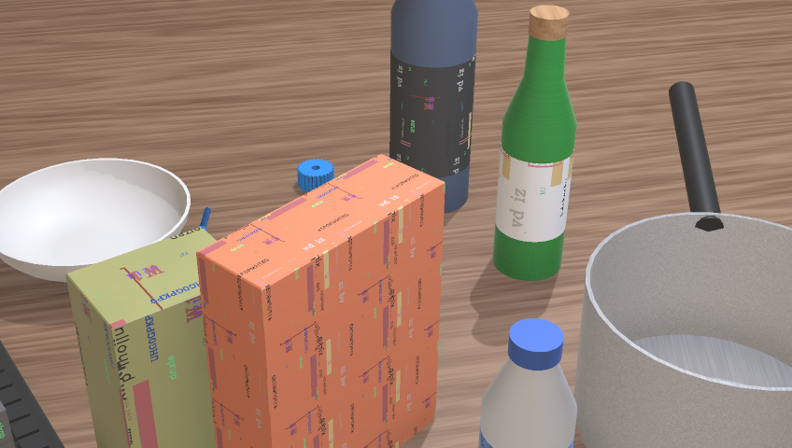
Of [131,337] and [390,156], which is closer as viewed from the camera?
[131,337]

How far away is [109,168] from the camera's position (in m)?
1.02

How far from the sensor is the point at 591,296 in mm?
726

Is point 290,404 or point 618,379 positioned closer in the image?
point 290,404

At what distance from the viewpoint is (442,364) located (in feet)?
2.77

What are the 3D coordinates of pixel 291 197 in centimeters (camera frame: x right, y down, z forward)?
(-10.0, -2.5, 104.9)

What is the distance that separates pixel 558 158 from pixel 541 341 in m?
0.30

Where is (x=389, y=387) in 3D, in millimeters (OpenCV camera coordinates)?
(-4, 108, 725)

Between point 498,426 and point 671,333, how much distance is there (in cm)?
30.3

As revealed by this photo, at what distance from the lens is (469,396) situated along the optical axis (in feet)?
2.67

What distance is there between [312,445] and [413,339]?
9.9cm

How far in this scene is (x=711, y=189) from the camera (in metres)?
0.84

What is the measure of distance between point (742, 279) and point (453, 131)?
0.943 feet

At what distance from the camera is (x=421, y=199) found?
67.1cm

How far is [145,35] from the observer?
1.37 m

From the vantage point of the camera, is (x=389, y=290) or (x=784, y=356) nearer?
(x=389, y=290)

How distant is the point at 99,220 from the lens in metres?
1.00

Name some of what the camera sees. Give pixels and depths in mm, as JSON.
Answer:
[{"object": "bowl", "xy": [88, 214], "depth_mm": 1007}, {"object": "gear", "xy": [314, 174], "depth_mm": 1049}]
